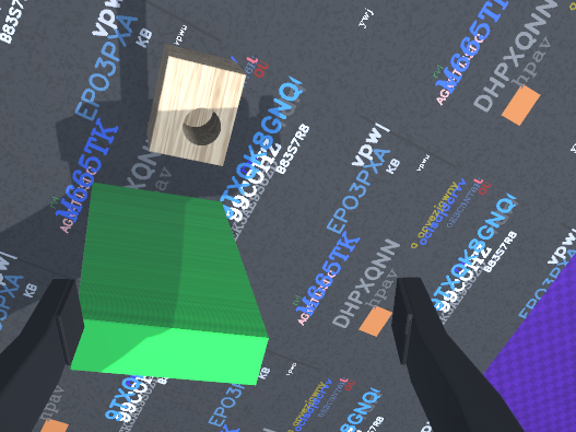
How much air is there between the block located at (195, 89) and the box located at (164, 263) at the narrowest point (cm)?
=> roughly 5 cm
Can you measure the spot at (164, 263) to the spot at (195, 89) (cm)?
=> roughly 12 cm
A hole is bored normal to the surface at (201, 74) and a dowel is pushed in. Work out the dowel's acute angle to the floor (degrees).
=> roughly 90 degrees
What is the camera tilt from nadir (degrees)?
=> roughly 26 degrees
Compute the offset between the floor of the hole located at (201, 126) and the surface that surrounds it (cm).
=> roughly 5 cm
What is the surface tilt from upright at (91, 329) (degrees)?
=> roughly 90 degrees
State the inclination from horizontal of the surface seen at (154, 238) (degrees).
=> roughly 90 degrees
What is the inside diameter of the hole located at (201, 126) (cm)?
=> roughly 3 cm
